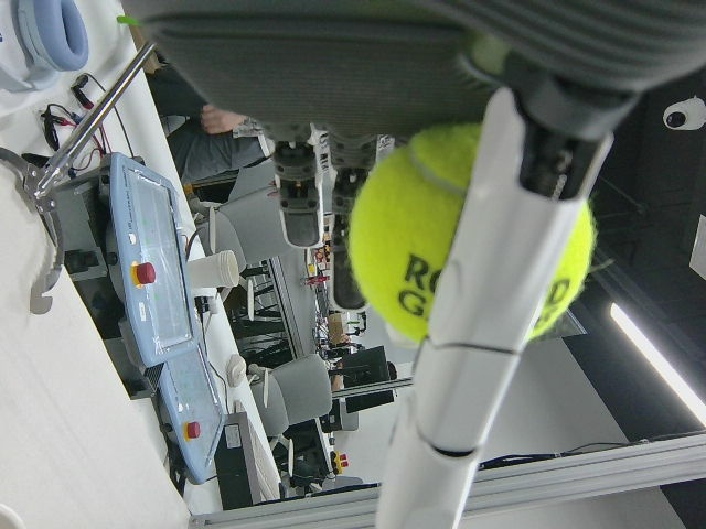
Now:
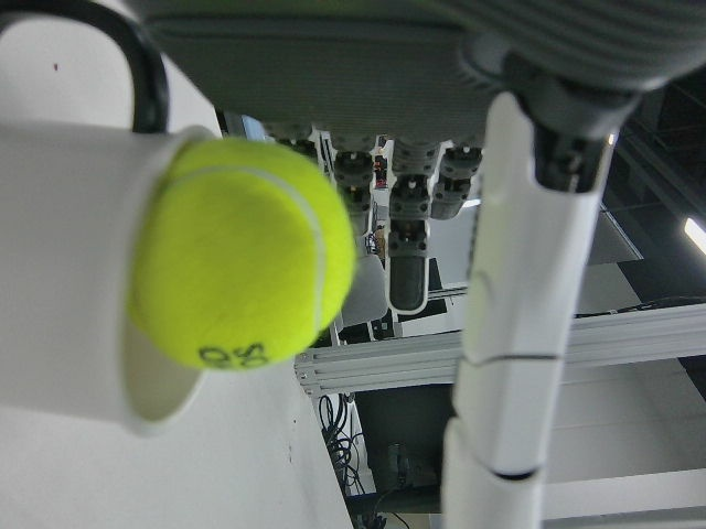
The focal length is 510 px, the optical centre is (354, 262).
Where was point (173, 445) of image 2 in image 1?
out of view
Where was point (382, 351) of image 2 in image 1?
[265, 514]
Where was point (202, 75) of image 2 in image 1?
on the gripper
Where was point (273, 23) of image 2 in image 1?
on the gripper
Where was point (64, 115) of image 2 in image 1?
out of view
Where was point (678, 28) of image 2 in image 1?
on the gripper
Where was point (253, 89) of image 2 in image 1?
on the gripper
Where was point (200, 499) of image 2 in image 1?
out of view
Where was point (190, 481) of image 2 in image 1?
out of view
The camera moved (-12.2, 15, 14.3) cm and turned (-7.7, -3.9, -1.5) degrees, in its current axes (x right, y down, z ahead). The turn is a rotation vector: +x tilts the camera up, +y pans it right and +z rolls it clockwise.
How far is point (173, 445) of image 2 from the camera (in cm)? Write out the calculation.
Same point in image 1: out of view, so can't triangulate
Depth ≈ 32.8 cm
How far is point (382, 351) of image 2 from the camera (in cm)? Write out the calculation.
Same point in image 1: (265, 514)
Lens distortion: small
Without the rotation = (265, 514) rotated by (7.7, 3.9, 1.5) degrees = (299, 430)
Parallax in x = 299 - 382 = -83 px
Pixels from centre = 299 - 354 = -55 px
Depth = (focal length × move right - pixels from centre × move ahead) / parallax = (510 × (-12.2) - (-55) × 14.3) / (-83) = (-6222 - (-786.5)) / (-83) = -5435.5 / (-83) = 65.5 cm
